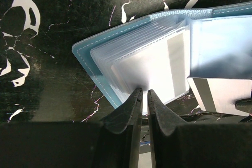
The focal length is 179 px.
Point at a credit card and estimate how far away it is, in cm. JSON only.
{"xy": [220, 93], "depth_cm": 18.2}
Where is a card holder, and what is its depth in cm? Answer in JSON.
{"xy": [222, 40], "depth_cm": 13.6}
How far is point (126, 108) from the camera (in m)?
0.098
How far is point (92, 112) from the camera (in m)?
0.198
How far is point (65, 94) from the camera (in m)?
0.160
